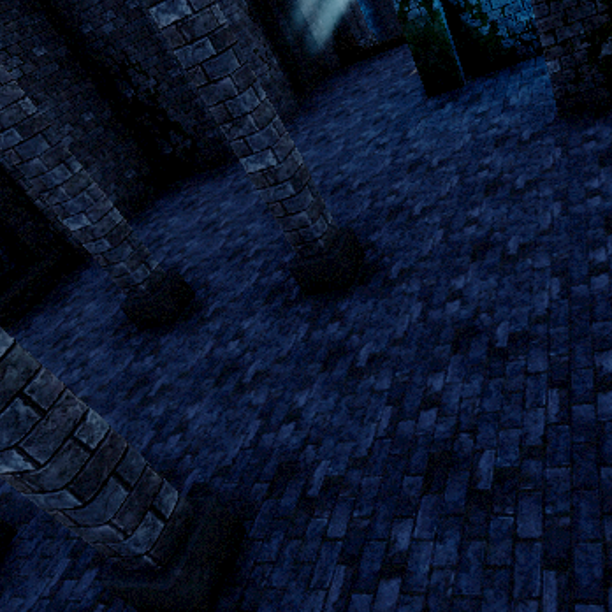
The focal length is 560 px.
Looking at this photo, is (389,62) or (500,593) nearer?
(500,593)

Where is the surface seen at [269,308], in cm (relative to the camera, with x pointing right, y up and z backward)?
(-43, -4, -775)

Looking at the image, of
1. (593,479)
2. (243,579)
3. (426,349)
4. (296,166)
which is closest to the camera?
(593,479)

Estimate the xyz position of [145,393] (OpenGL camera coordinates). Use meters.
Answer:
(-1.97, -1.11, -7.58)

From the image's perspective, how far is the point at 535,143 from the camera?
7.82 metres

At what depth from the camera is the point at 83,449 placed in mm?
3872

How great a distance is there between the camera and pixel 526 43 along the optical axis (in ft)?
34.9

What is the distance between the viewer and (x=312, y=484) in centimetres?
486

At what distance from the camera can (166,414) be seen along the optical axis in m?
6.93

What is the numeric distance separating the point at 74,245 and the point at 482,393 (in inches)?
439

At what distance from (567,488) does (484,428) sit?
87 centimetres

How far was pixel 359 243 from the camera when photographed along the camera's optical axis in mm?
7487

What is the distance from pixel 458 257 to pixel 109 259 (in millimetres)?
4898

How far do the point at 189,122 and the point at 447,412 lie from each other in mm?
12117

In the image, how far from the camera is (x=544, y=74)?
32.4ft

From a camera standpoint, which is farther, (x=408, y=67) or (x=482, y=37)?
(x=408, y=67)

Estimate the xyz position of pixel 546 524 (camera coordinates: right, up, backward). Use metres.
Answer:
(1.59, -1.45, -3.49)

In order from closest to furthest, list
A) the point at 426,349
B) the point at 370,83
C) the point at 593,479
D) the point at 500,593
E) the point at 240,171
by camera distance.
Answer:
the point at 500,593 → the point at 593,479 → the point at 426,349 → the point at 240,171 → the point at 370,83

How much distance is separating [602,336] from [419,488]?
2.01 meters

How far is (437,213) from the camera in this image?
759cm

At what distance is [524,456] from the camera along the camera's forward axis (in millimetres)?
3970

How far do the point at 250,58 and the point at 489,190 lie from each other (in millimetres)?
9545

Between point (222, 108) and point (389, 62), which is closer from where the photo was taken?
point (222, 108)
